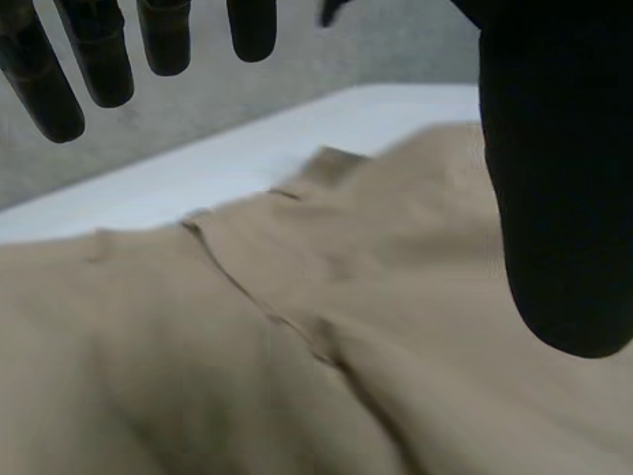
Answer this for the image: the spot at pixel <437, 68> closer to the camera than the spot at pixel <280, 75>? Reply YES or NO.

NO

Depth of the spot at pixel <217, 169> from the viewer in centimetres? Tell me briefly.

63.0 cm or so.

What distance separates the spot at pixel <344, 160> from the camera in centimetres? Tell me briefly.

That's 54.5 cm.

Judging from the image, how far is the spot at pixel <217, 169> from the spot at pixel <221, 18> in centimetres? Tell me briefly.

Looks like 28.9 cm.

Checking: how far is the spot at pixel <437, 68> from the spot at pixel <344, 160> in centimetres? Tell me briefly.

Roughly 66.7 cm.

